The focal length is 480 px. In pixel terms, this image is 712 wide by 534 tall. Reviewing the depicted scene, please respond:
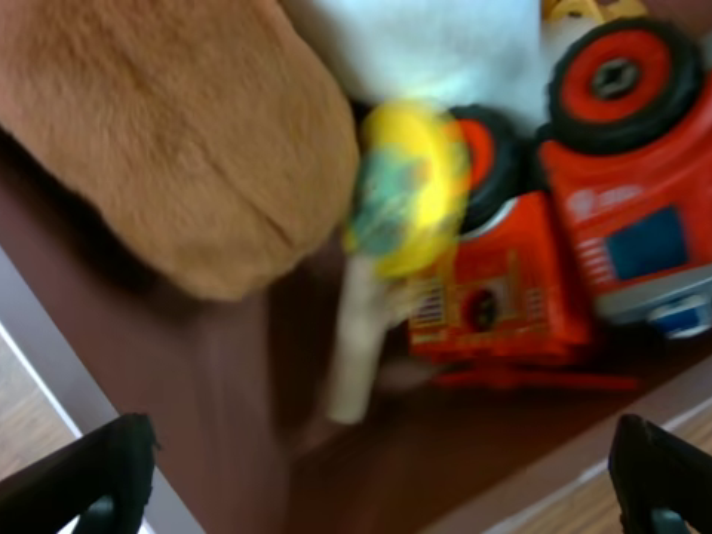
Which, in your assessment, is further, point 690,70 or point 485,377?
point 485,377

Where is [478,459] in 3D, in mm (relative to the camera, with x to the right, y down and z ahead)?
(32, 50, 122)

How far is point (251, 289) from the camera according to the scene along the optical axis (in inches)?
4.80

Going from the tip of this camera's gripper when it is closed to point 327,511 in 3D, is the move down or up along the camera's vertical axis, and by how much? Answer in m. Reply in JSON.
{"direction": "down", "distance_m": 0.035}

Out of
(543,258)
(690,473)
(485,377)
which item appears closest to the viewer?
(690,473)

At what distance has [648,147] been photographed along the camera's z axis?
10.2 centimetres

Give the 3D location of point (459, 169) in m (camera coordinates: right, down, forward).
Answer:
(0.027, -0.026, 0.126)

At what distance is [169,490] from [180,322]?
57mm

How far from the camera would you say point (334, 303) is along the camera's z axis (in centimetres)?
18.1

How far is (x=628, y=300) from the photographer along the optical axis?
4.30 inches

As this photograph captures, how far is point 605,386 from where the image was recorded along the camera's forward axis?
0.12 meters

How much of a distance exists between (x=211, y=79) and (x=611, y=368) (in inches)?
4.56

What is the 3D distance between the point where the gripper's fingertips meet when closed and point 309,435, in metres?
0.09

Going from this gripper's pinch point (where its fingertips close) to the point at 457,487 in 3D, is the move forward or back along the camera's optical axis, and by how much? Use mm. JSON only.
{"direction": "forward", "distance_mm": 23}

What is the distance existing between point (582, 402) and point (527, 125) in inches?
2.92

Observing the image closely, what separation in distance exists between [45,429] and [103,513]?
0.13 meters

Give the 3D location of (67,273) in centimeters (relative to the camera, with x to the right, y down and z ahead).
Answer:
(-6.4, 0.2, 11.1)

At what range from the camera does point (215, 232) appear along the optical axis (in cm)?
10.6

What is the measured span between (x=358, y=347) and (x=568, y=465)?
0.07 m

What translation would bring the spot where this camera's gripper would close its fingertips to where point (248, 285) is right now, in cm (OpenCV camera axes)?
(-3.1, -2.9, 2.4)

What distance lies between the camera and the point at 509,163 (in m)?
0.12

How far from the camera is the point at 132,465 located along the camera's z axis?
0.296 feet

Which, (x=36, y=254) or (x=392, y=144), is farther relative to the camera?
(x=392, y=144)

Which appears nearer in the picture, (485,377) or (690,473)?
(690,473)

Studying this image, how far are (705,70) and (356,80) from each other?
3.11 inches

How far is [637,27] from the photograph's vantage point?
0.10 metres

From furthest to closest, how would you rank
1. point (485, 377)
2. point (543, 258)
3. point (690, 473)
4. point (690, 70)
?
point (485, 377) > point (543, 258) > point (690, 70) > point (690, 473)
